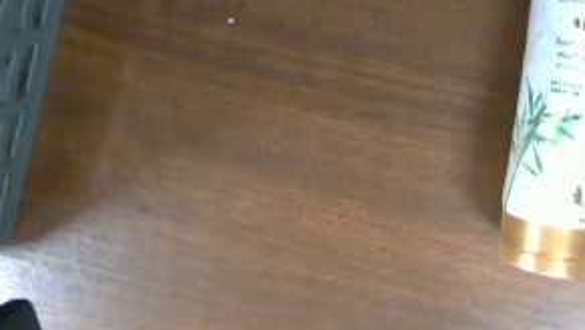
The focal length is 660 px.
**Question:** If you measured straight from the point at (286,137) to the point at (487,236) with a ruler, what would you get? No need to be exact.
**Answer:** Roughly 13 cm in a straight line.

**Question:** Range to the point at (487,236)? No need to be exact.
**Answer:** It's roughly 37 cm from the lens.

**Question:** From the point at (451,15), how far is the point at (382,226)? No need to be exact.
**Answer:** Around 13 cm, point to point.

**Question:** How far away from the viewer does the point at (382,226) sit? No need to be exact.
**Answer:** Close to 38 cm.

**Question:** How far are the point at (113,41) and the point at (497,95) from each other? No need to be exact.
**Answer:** Approximately 22 cm.

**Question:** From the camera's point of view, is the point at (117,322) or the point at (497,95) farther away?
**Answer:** The point at (117,322) is further.

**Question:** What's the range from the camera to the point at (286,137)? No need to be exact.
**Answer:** 38 cm.

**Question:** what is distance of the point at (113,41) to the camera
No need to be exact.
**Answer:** Approximately 38 cm.

